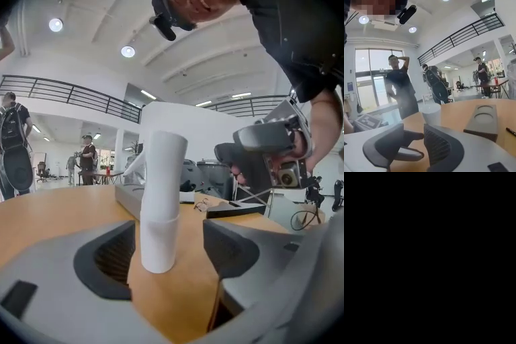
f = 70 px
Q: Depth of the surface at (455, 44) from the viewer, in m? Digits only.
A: 4.67
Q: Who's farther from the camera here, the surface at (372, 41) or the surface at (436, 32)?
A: surface at (436, 32)
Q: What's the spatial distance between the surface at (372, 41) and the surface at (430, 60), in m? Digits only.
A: 5.36
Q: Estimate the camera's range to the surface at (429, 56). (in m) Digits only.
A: 6.34
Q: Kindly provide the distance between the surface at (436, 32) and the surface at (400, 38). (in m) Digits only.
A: 3.44
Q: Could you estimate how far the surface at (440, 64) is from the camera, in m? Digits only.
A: 6.28
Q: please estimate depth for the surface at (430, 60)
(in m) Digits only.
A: 6.24
